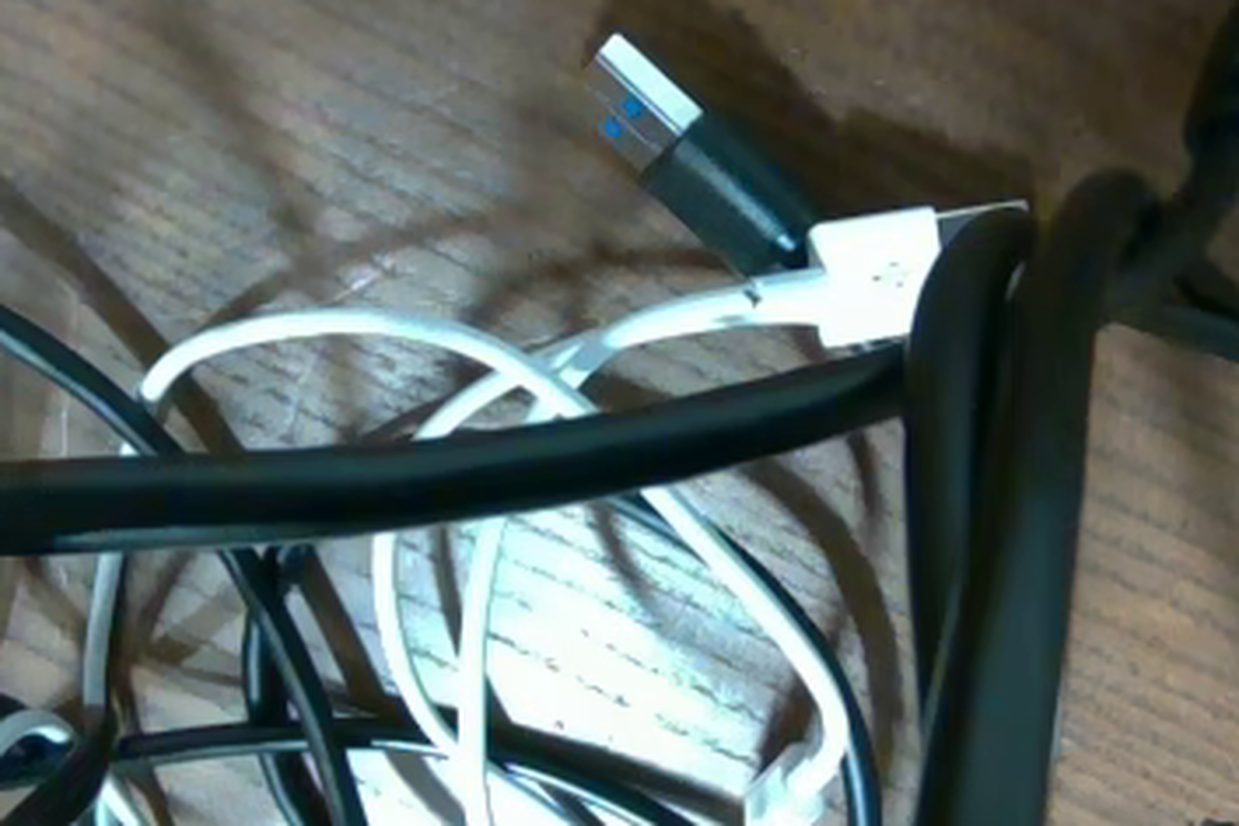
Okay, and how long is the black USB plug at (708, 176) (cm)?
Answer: 3.4cm
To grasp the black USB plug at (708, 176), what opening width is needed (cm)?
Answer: 1.1cm
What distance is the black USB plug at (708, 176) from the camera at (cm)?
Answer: 12.6cm
